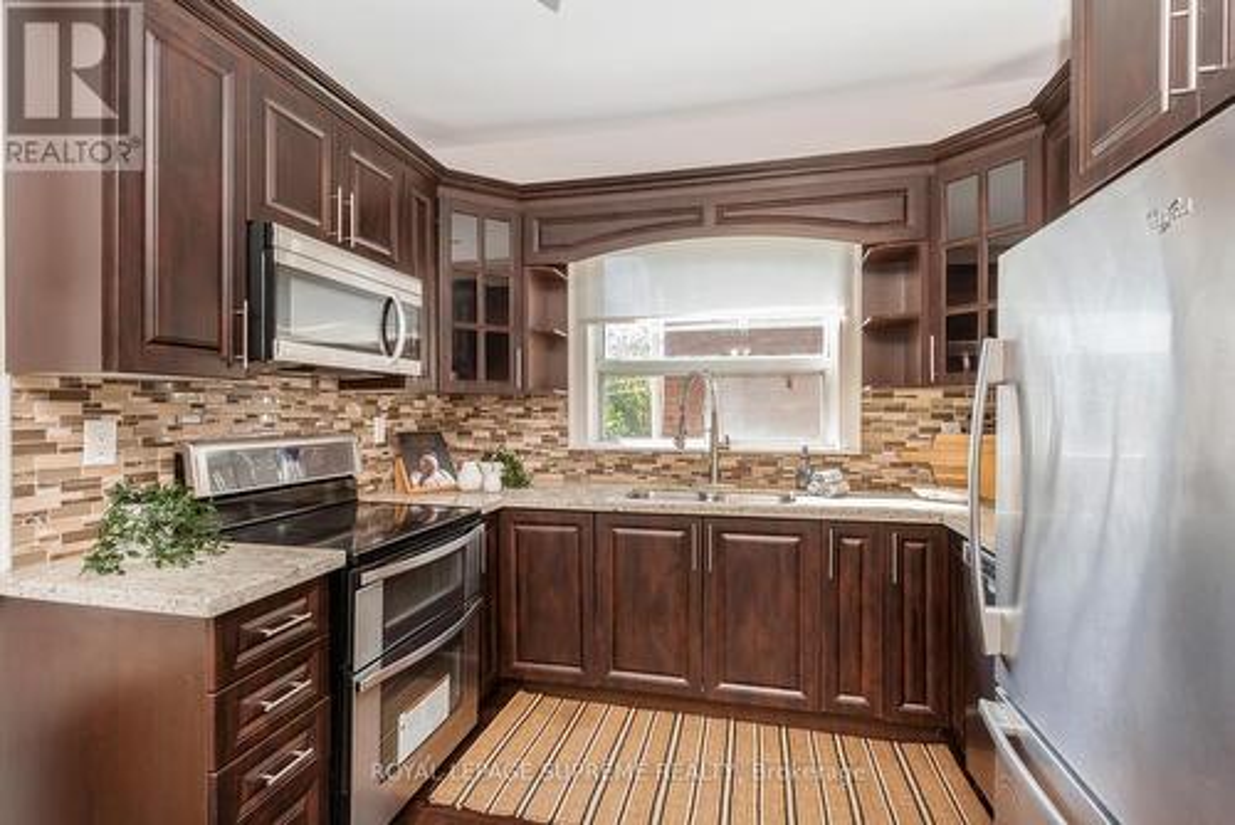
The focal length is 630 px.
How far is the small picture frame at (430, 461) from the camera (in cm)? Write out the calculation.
Endpoints: (395, 468), (456, 468)
Real span ≈ 28.1 cm
Span in the image = 456 − 395 = 61 px
Distance = focal length × real span / span in the image = 630 × 28.1 / 61 = 290.2 cm
